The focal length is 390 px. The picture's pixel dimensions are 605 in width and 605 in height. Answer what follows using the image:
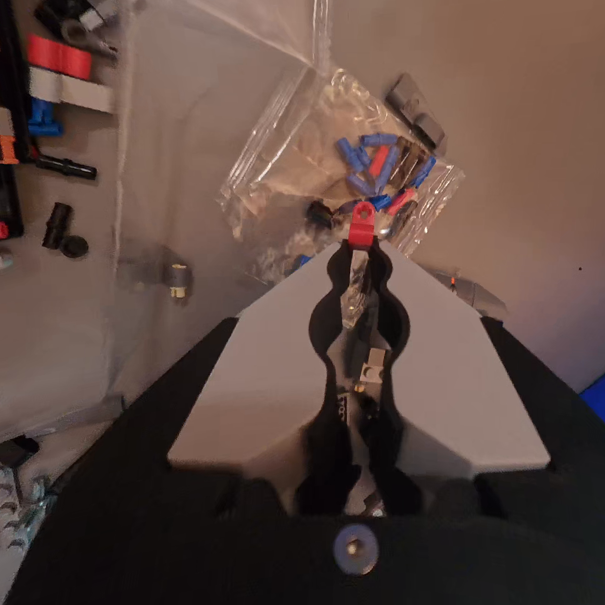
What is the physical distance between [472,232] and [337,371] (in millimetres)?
97

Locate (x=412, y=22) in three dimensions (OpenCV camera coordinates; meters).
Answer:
(0.049, -0.123, 0.157)

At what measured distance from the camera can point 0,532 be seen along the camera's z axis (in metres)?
0.17

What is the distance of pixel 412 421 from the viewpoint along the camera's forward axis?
0.226 ft

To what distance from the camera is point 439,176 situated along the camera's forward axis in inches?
6.88

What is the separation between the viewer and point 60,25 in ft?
0.44

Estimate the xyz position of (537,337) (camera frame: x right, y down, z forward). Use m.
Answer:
(0.138, 0.020, 0.208)

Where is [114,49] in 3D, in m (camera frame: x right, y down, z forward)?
(-0.062, -0.086, 0.138)

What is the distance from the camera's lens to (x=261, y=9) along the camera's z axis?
147 mm

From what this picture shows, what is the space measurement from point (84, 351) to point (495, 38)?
224mm

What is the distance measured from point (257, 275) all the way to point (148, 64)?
3.41 inches

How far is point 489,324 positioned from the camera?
0.288 feet

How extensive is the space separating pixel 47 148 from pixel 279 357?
0.397 feet

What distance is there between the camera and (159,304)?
16.5cm

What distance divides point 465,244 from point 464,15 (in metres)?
0.10

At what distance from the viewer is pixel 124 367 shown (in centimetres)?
16.8

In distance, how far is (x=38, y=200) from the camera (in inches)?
5.90
